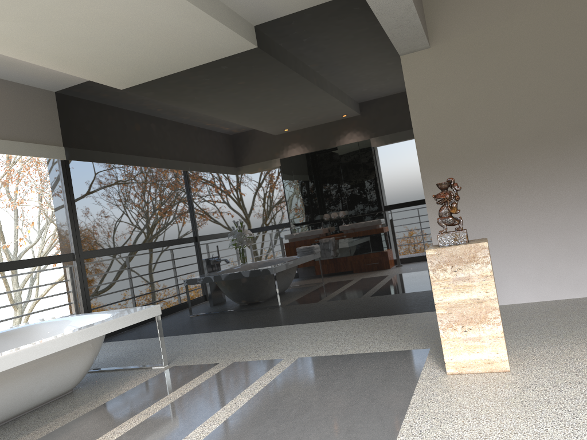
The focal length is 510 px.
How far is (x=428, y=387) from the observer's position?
2.66 meters

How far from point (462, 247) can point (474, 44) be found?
2.37 metres

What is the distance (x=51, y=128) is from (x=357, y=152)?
11.8 feet

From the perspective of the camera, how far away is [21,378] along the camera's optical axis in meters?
3.17

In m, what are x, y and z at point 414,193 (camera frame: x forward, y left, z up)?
(4.57, -1.09, 0.19)

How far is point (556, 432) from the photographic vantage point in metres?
1.94

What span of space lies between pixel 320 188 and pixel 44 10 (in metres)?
2.68

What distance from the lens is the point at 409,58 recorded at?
4.55 meters

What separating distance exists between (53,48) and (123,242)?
7.30 ft

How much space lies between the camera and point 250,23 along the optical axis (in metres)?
4.99

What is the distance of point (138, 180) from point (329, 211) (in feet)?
7.30

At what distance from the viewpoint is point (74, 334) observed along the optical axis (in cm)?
330

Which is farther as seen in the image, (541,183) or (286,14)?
(286,14)

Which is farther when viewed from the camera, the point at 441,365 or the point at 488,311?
the point at 441,365

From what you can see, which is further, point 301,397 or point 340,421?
point 301,397

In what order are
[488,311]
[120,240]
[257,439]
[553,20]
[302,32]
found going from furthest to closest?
[120,240] → [302,32] → [553,20] → [488,311] → [257,439]

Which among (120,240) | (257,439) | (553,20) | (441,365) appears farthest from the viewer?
(120,240)

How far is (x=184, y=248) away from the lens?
5.45m

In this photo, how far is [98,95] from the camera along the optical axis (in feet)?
19.0

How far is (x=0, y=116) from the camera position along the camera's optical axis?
5268mm

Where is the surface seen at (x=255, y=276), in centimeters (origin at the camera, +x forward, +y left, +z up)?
(516, 39, -62)

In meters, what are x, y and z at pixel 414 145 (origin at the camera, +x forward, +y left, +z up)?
(4.56, -1.08, 0.63)

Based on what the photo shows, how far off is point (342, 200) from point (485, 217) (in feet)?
4.20
